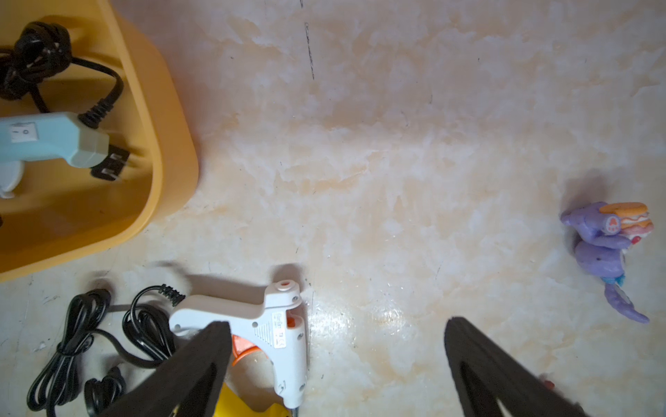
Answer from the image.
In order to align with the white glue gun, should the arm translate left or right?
Left.
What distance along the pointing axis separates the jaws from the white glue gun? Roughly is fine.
Roughly 0.07 m.
